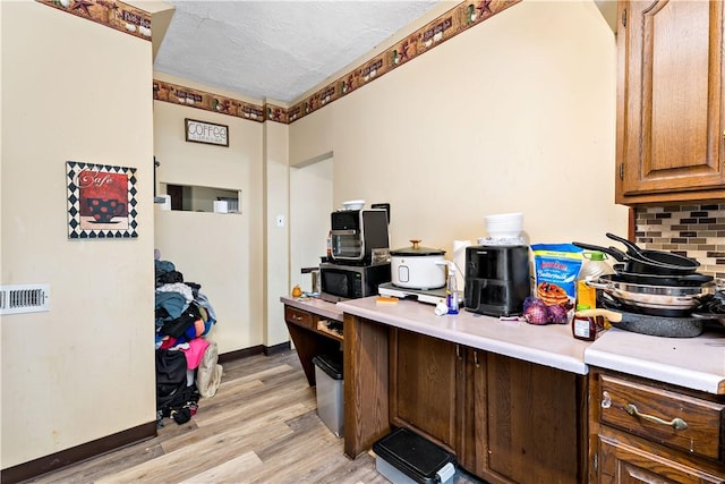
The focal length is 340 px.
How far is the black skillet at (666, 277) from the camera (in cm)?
108.9
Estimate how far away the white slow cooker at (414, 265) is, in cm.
190.6
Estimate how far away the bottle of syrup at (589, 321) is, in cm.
115.8
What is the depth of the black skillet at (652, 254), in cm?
116.5
